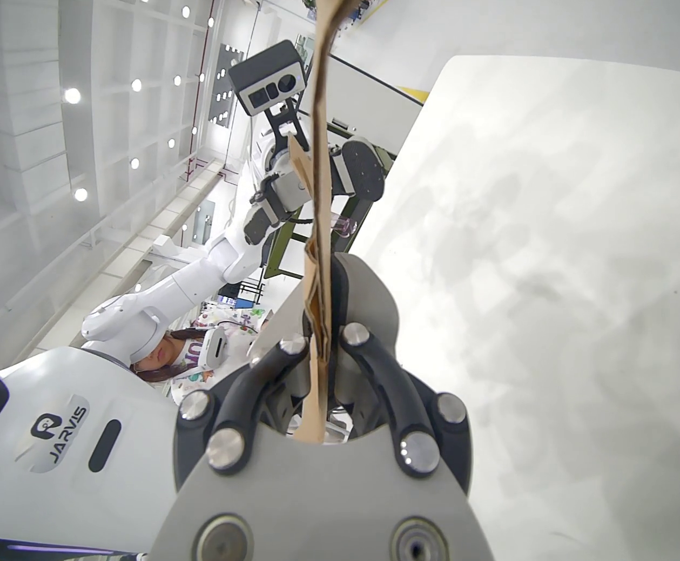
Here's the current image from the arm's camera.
### How far is the point at (219,86) from me, looking through this camera (cm)? Roughly is fine. Reply in plain English.
570 cm, roughly.

### How far is the point at (263,366) from where the picture was taken (cm)? Roughly is fine. Reply in plain English.
The camera is 8 cm from the point at (263,366).

### Between the point at (305,24) and the point at (206,143), which is nearer the lens? Reply in plain English.
The point at (305,24) is closer.

### Would the point at (164,360) be more than 60 cm from the camera in this shot?
yes

### Now find how far the point at (164,360) is from the point at (286,207). In cm, please. Roughly is fine. Reply in plain English.
I'd say 92 cm.

### How much distance separates the camera from the point at (551,174) (cm)? Roughly is fine. Reply in plain English.
25 cm or so.

### Depth estimate for the point at (286,207), please. In cm, please. Roughly is fine. Reply in plain English.
Close to 27 cm.

